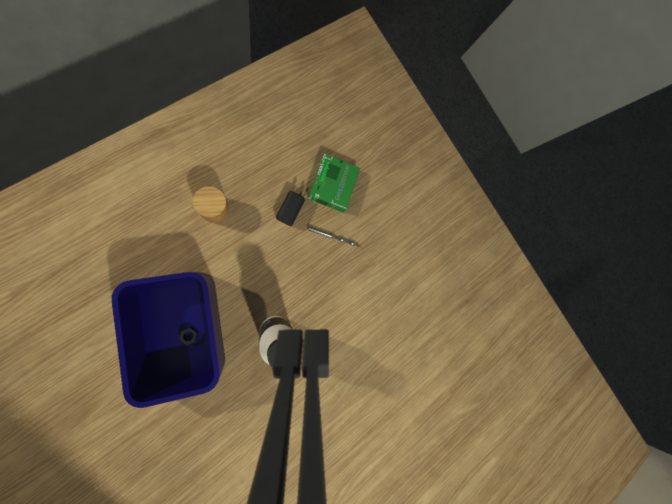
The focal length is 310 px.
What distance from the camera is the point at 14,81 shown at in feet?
2.133

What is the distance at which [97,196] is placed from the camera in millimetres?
404

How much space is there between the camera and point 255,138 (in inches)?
18.06

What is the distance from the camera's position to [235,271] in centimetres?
43.8

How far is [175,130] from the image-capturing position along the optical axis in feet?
1.421

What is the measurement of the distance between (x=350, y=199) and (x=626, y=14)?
4.232 ft

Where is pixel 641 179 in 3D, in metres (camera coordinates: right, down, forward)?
(1.807, -0.428, 1.842)

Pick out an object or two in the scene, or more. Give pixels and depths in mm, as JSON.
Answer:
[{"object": "cylinder", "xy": [211, 204], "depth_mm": 396}, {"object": "box", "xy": [333, 183], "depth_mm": 461}, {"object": "plug", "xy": [290, 207], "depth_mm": 441}, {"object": "bin", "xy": [159, 333], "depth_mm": 407}, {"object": "nut", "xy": [187, 341], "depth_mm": 406}, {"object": "bottle", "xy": [271, 336], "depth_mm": 339}]

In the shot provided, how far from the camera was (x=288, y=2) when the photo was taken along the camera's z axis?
1392 millimetres

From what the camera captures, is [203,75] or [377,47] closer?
[377,47]

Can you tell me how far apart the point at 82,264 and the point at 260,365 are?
0.262 meters

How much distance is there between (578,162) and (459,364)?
71.10 inches

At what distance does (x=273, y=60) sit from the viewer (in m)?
0.474

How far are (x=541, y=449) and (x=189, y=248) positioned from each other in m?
0.665

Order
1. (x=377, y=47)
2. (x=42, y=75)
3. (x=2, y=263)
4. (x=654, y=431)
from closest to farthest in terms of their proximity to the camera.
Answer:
(x=2, y=263)
(x=377, y=47)
(x=42, y=75)
(x=654, y=431)

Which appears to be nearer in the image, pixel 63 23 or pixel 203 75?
pixel 63 23

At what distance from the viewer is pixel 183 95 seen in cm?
102.2

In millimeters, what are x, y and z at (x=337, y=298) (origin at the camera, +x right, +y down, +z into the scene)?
(2, 70, 471)
